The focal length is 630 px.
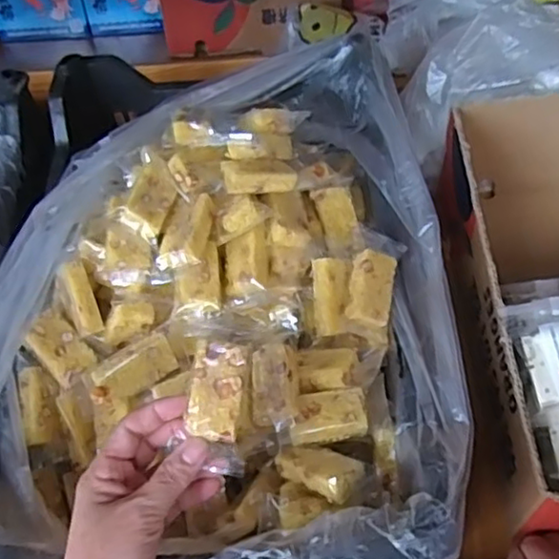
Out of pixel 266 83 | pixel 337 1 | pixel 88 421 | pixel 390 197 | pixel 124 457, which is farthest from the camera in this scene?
pixel 337 1

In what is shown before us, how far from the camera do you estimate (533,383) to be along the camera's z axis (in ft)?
1.59

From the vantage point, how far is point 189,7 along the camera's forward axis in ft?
3.29

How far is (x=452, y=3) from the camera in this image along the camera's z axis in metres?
0.80

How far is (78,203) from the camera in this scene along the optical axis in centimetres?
58.1

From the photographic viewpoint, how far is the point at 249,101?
666 mm

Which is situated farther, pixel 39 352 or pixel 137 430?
pixel 39 352

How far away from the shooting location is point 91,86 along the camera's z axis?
2.343 ft

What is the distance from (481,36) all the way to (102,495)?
55.1 centimetres

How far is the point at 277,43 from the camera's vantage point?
3.421 feet

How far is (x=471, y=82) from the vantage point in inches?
25.59

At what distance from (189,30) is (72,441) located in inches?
28.81

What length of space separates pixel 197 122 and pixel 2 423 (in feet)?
0.96

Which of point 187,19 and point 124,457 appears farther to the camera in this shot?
point 187,19

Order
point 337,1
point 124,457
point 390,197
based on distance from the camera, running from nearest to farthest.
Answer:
1. point 124,457
2. point 390,197
3. point 337,1

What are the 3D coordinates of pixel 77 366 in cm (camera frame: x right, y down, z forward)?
(-16.6, 7.2, 52.4)

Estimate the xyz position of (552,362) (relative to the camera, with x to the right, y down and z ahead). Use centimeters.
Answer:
(20.9, 6.4, 48.3)

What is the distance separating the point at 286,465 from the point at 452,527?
0.15 m

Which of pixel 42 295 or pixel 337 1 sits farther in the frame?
pixel 337 1

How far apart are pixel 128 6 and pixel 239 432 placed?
0.92 m

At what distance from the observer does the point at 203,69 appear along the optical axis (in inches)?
35.77

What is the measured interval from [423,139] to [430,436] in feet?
1.29

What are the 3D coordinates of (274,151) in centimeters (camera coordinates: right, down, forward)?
(-0.5, -11.3, 56.2)
